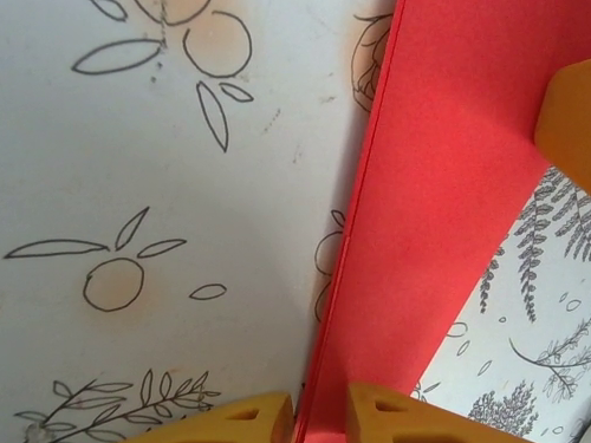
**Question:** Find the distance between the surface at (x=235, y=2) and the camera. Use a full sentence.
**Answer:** Relative to the camera, the surface at (x=235, y=2) sits at a depth of 0.064 m.

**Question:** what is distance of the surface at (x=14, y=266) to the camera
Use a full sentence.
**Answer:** The depth of the surface at (x=14, y=266) is 0.059 m.

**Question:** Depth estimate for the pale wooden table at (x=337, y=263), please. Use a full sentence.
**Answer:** I can't tell, because I don't see any pale wooden table.

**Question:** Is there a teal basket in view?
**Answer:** No.

